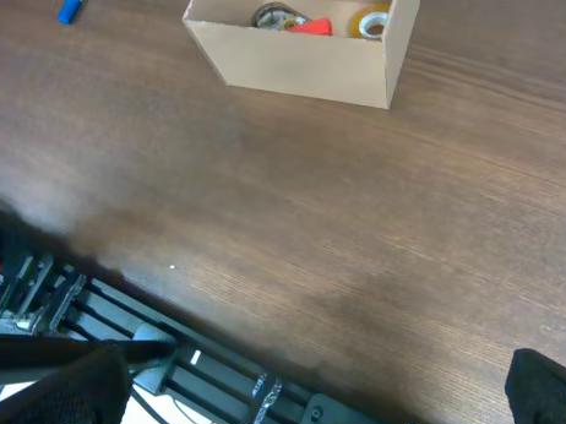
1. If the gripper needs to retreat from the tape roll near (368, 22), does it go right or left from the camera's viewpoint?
Left.
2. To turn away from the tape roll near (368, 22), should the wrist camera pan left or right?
Left.
